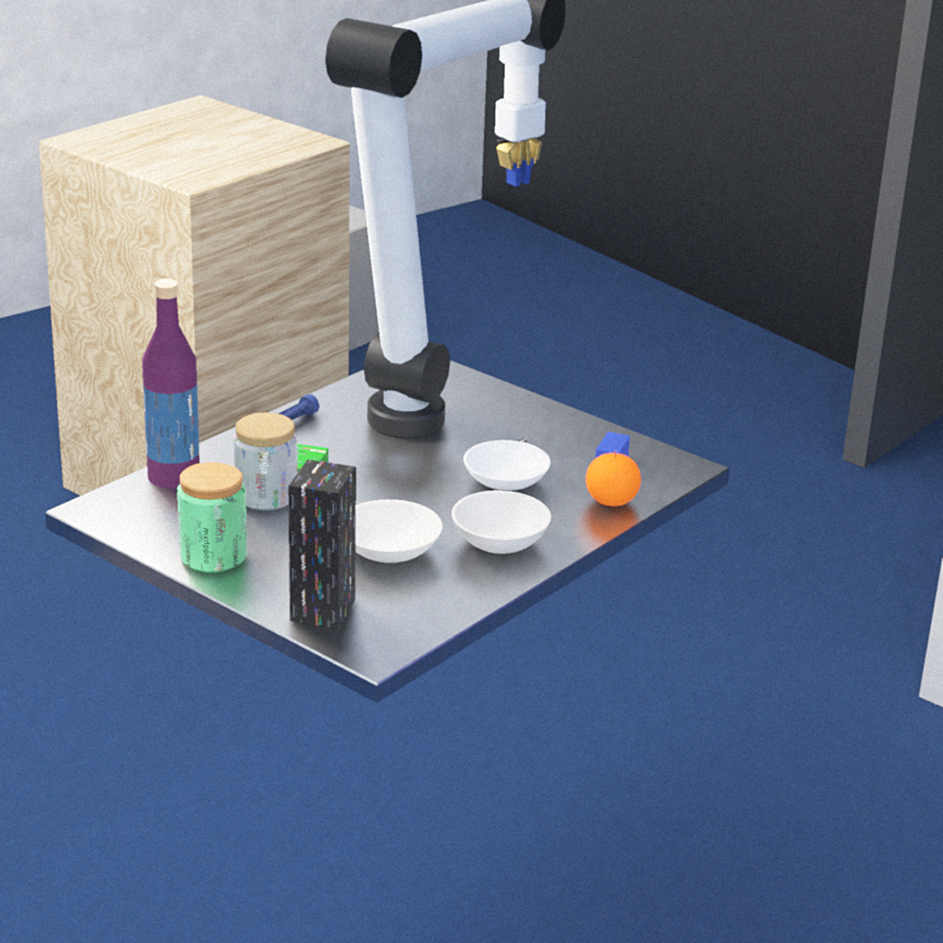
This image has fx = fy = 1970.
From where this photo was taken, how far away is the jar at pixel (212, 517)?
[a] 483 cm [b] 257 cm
[b] 257 cm
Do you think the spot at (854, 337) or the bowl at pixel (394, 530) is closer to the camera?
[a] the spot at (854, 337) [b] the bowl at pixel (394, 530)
[b] the bowl at pixel (394, 530)
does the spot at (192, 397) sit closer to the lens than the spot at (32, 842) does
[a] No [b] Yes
[b] Yes
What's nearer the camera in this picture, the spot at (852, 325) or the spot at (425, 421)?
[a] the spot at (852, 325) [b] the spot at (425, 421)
[b] the spot at (425, 421)
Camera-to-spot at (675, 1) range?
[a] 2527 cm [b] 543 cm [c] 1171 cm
[b] 543 cm
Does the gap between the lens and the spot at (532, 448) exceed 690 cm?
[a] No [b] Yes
[a] No
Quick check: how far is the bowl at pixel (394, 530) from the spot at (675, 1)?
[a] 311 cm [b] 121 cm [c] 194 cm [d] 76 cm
[a] 311 cm
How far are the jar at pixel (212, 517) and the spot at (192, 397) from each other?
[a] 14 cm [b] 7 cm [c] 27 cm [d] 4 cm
[c] 27 cm
